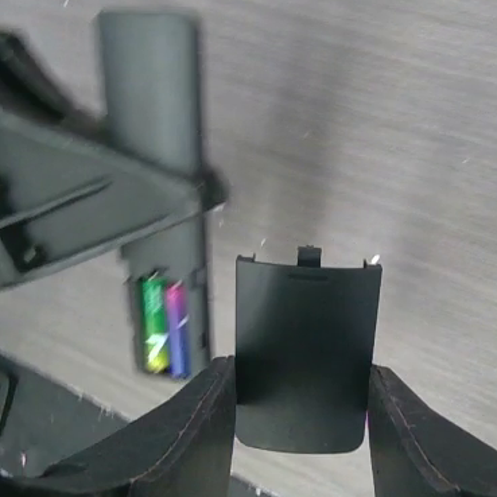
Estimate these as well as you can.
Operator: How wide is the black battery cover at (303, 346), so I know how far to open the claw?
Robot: 0.037 meters.
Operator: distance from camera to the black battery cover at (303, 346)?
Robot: 0.142 meters.
